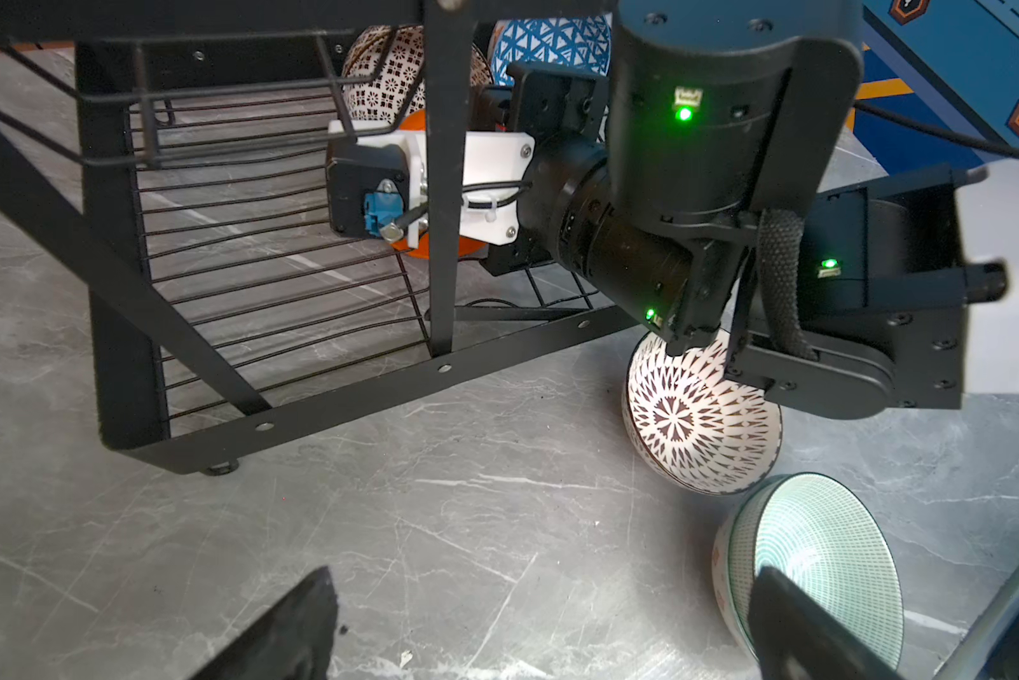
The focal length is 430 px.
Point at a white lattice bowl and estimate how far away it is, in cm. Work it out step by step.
Location: (805, 529)
Edge pixels: (713, 559), (896, 574)
Size in pixels = √((896 - 713)² + (574 - 559)²) = 184 px
Real size ≈ 11.9 cm
Depth = focal length × real size / size in pixels = 430 × 11.9 / 184 = 27.8 cm
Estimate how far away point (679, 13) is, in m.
0.12
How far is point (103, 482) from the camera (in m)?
0.24
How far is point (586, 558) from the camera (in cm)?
28.5
